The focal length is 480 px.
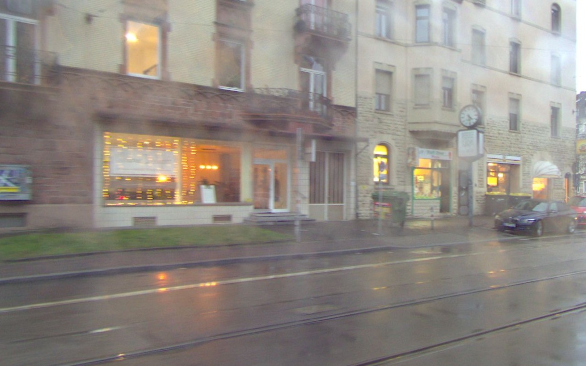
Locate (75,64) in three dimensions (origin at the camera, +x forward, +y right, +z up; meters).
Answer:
(15.94, -7.06, 3.71)

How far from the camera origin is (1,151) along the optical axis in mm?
14790

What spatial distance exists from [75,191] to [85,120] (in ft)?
7.43

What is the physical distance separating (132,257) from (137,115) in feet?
23.2

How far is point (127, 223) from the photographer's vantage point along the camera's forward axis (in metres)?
16.8

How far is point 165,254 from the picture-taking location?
1105 cm

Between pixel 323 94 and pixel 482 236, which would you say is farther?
pixel 323 94

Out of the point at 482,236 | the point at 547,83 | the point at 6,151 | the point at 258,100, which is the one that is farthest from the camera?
the point at 547,83

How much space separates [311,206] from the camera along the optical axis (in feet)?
70.9

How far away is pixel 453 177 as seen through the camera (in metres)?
26.7

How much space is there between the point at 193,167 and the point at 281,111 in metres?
6.19

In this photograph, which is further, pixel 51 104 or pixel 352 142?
pixel 352 142

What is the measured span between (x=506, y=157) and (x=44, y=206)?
1009 inches

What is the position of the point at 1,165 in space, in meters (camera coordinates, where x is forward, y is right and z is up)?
(14.52, -8.60, 0.49)

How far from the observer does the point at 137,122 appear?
16991 mm

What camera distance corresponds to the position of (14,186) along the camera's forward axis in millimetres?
14692

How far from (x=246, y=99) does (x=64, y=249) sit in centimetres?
1046

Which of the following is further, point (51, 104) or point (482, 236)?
point (482, 236)

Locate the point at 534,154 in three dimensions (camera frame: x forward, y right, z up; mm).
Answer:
(31717, 16025, 1809)

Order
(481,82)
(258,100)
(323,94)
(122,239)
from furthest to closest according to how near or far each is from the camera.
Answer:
(481,82)
(323,94)
(258,100)
(122,239)

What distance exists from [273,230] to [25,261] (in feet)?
22.3

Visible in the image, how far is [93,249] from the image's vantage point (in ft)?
35.4

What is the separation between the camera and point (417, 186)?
91.6 ft
